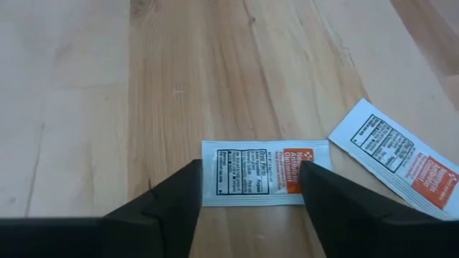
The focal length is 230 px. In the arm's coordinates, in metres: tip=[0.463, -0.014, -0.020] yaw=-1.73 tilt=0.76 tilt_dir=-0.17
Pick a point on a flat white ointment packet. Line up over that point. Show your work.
Flat white ointment packet: pixel (265, 172)
Where the gripper would land: (252, 169)
Error right in the picture ~ 0.005 m
Error up in the picture ~ -0.002 m
Picture right, in the arm's axes = (cos(yaw), sin(yaw)) = (cos(-1.73), sin(-1.73)) = (-0.159, -0.987)
Picture up, in the arm's axes = (-sin(yaw), cos(yaw)) = (0.987, -0.159)
Move = error right * picture right + error up * picture up = 0.005 * (-0.159, -0.987) + (-0.002) * (0.987, -0.159) = (-0.003, -0.005) m
Target = tip + move = (0.463, -0.014) + (-0.003, -0.005) = (0.460, -0.019) m
Distance to move = sqrt((-0.003)**2 + (-0.005)**2) = 0.006 m
Already lined up (within 0.02 m)? 0.006 < 0.02, so yes
